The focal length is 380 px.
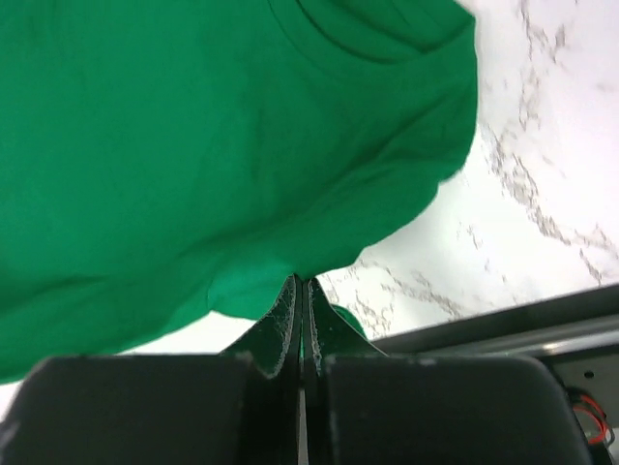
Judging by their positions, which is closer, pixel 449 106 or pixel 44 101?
pixel 449 106

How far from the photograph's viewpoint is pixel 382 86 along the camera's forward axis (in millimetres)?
256

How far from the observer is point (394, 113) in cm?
26.1

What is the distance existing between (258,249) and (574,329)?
0.830 feet

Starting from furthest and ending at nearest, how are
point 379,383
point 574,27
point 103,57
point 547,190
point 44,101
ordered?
point 44,101 → point 103,57 → point 547,190 → point 574,27 → point 379,383

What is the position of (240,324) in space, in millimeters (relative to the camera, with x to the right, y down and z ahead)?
(-66, 88, 369)

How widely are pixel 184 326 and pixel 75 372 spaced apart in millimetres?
374

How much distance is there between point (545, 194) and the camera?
0.257 meters

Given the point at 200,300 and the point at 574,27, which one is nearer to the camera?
the point at 574,27

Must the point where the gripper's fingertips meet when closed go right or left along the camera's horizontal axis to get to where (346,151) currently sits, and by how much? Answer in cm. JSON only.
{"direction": "right", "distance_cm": 3.1}

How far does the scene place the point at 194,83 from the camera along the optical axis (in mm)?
292

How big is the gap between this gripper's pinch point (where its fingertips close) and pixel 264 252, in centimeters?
16.4

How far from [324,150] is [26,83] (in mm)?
275

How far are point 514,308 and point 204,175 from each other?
270 millimetres

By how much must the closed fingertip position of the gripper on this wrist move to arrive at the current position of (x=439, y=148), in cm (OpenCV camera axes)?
(9.1, -7.8, 10.6)

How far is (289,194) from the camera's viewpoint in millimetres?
303

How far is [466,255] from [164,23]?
0.943ft

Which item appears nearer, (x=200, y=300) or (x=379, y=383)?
(x=379, y=383)

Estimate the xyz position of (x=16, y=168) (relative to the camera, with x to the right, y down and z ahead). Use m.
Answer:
(-0.288, -0.065, 0.371)

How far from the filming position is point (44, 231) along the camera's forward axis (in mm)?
393

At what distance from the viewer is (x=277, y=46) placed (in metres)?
0.265

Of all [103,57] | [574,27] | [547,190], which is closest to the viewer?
[574,27]

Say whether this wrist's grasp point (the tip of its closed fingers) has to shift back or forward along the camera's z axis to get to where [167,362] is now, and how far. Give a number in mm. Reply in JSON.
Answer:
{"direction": "back", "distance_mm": 115}

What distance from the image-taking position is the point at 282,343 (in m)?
0.084

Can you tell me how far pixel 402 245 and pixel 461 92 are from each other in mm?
117

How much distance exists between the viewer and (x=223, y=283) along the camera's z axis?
0.331 metres

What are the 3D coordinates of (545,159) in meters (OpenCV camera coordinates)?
(0.158, -0.049, 0.250)
